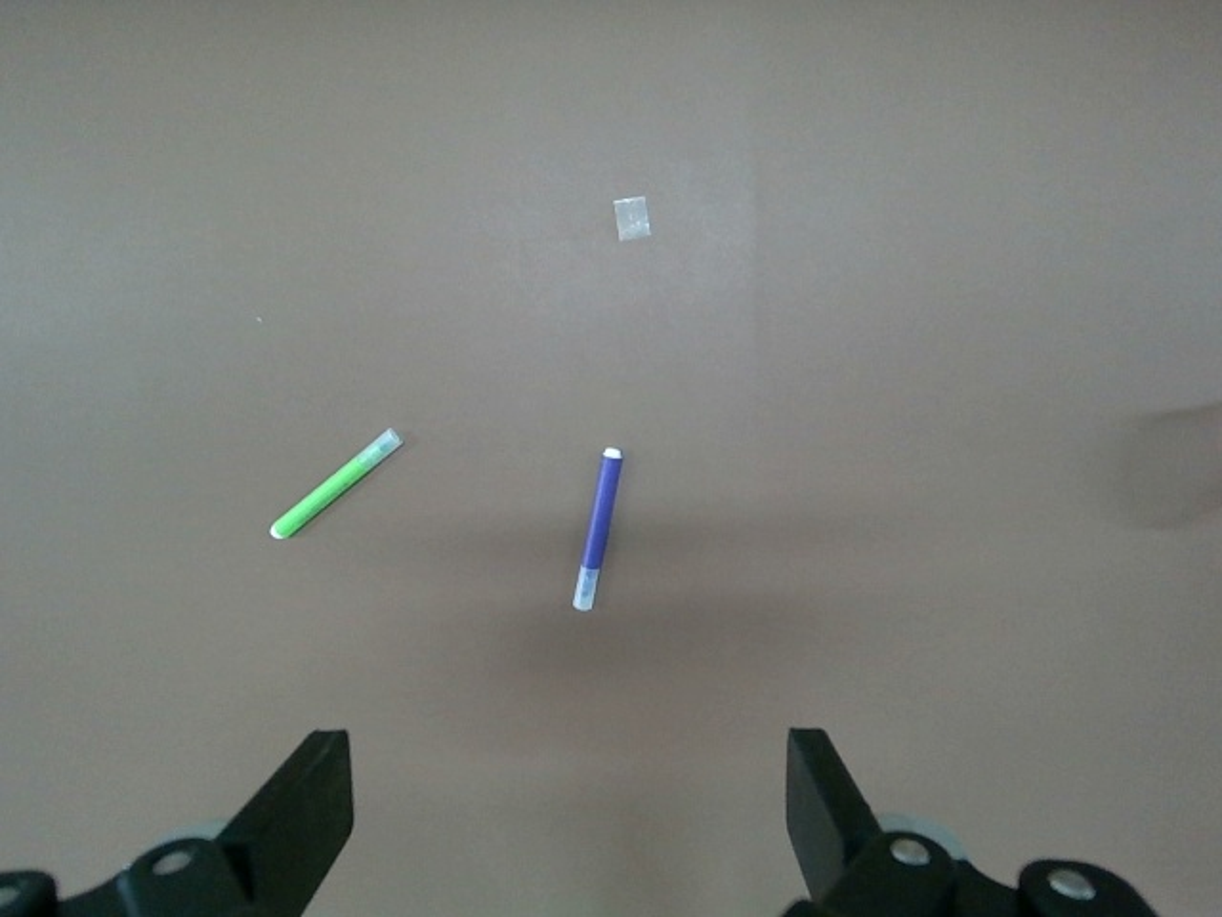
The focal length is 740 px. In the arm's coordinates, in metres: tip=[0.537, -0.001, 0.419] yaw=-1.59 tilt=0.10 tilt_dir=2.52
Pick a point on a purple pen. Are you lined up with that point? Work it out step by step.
Purple pen: at (608, 476)
Going straight down, the gripper lands at: (636, 452)
Error right in the picture ≈ -0.022 m
Error up in the picture ≈ -0.017 m
Picture right, in the arm's axes = (cos(yaw), sin(yaw)) = (cos(-1.59), sin(-1.59)) = (-0.019, -1.000)
Picture up, in the arm's axes = (-sin(yaw), cos(yaw)) = (1.000, -0.019)
Move = error right · picture right + error up · picture up = -0.022 · (-0.019, -1.000) + (-0.017) · (1.000, -0.019) = (-0.017, 0.022) m
Goal = tip + move = (0.537, -0.001) + (-0.017, 0.022) = (0.520, 0.021) m
Length of the move = √((-0.017)² + 0.022²) = 0.028 m
Lined up (within 0.02 m)? 0.028 ≥ 0.02, so no
